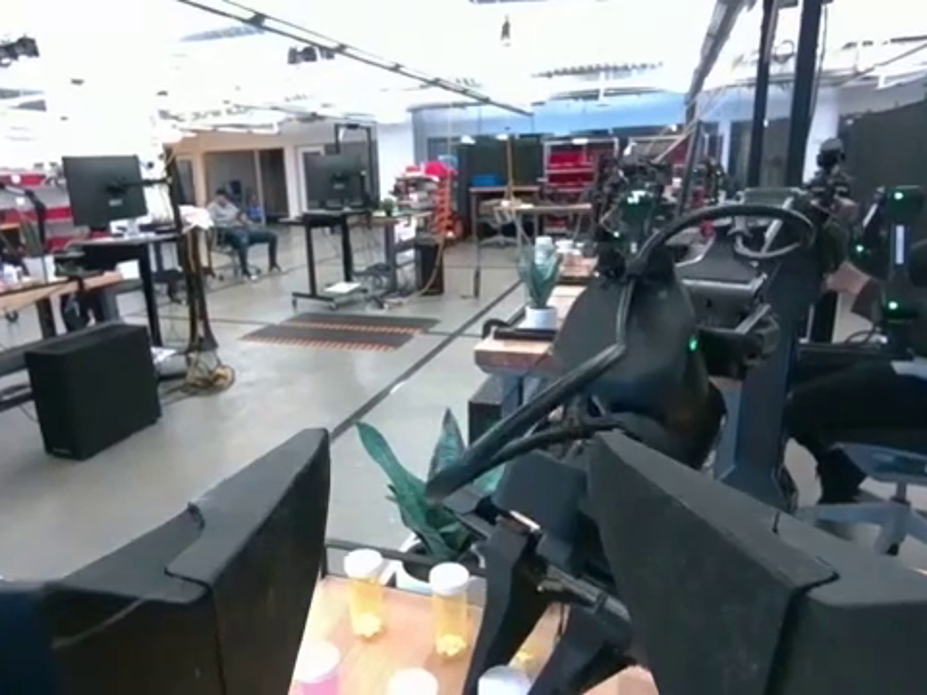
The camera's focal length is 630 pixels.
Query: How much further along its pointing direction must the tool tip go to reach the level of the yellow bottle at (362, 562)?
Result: roughly 27.9 cm
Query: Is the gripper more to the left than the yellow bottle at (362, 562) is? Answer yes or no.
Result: no
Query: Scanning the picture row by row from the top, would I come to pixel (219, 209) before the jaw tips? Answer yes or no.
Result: yes
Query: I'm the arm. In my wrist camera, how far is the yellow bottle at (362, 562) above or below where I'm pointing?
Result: down 24.3 cm
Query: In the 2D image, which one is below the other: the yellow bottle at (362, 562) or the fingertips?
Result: the yellow bottle at (362, 562)
